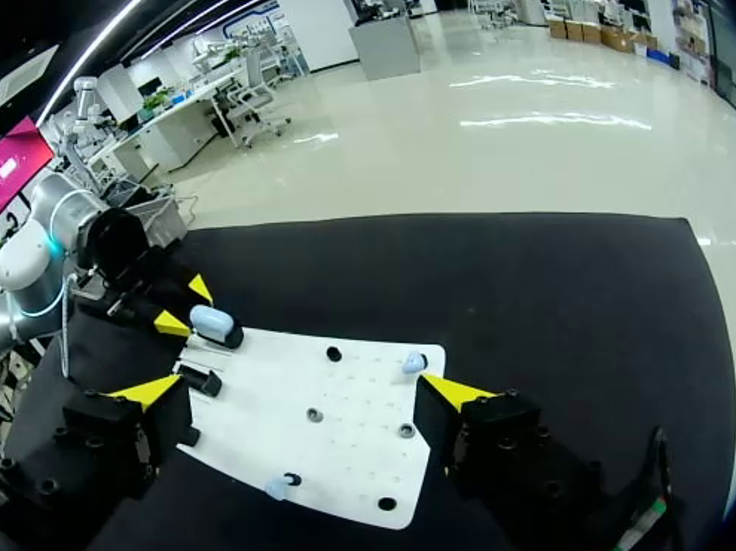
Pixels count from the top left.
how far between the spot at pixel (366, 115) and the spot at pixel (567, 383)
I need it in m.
That's roughly 2.878 m.
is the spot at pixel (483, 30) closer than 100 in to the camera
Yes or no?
No.
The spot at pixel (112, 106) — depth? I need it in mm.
3617 mm.
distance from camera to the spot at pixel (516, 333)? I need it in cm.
That's 26.0 cm.
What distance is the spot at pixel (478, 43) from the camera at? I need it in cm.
Looks like 367.4 cm.
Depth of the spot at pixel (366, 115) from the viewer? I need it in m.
About 2.633 m from the camera.
